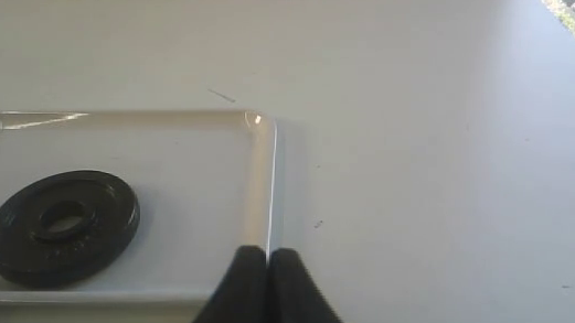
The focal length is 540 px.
- The black disc, left or right of the fingertips, and how much (mm)? A rough figure will do.
- left 131 mm
- State the lateral offset of the white tray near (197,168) with respect to the gripper tips. Give it in mm. A rough figure will do.
- left 51 mm
- how much further does the gripper need to advance to be level with the white tray
Give it in mm. A rough figure will do.
- 286 mm
- Quick check: fingertips to the black disc, along the approach axis, how far (mm)? A rough figure will do.
- 227 mm
